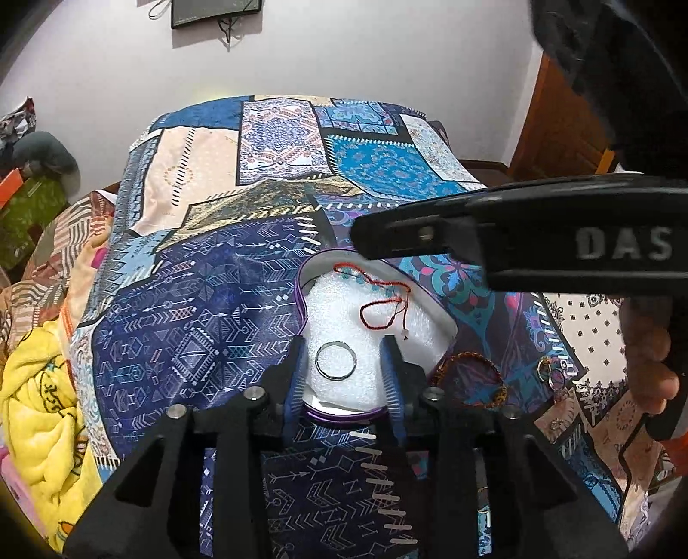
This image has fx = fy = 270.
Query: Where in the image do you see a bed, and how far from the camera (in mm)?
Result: 215,301, 156 mm
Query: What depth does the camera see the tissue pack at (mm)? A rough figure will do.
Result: Can't see any tissue pack.
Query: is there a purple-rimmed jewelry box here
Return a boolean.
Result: True
